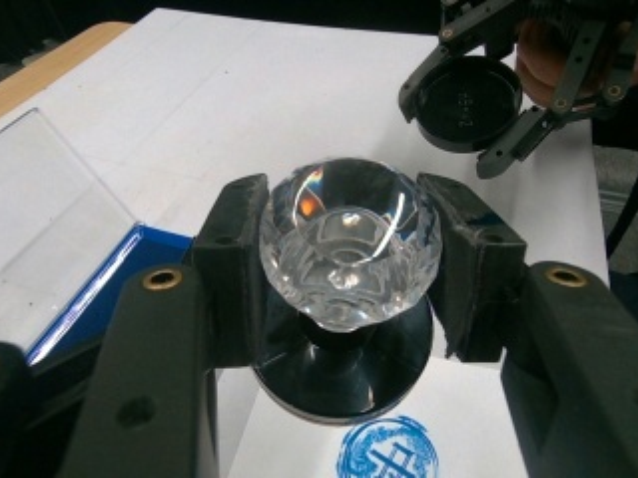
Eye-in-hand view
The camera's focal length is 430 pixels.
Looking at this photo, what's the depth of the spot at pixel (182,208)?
About 30.0cm
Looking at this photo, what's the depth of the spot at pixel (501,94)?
About 22.1cm
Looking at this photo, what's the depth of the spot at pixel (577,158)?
About 32.0cm
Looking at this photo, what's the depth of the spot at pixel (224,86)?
About 41.2cm
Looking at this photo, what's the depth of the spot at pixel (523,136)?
About 20.9cm
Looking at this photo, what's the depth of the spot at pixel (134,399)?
About 5.3cm
